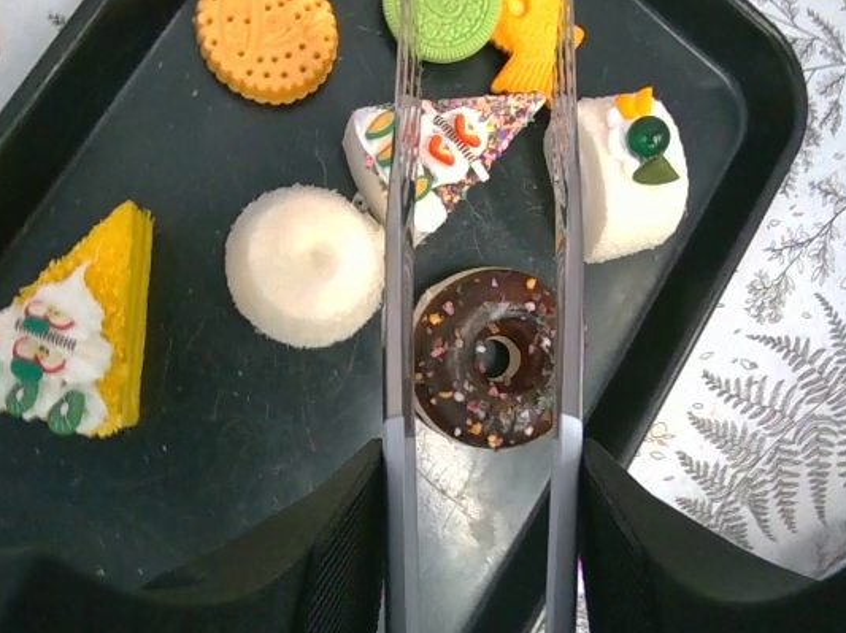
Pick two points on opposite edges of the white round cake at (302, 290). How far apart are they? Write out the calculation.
True span ≈ 5.4 cm
Edges: (300, 348), (307, 186)
Apparent span = √((307 - 300)² + (348 - 186)²) = 162 px
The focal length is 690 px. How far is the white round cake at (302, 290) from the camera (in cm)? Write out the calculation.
Depth = focal length × true span / apparent span = 690 × 5.4 / 162 = 23.0 cm
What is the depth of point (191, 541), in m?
0.244
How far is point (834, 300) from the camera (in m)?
0.326
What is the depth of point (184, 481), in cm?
24.3
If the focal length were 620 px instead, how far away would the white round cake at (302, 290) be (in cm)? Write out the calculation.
Depth = focal length × true span / apparent span = 620 × 5.4 / 162 = 20.7 cm
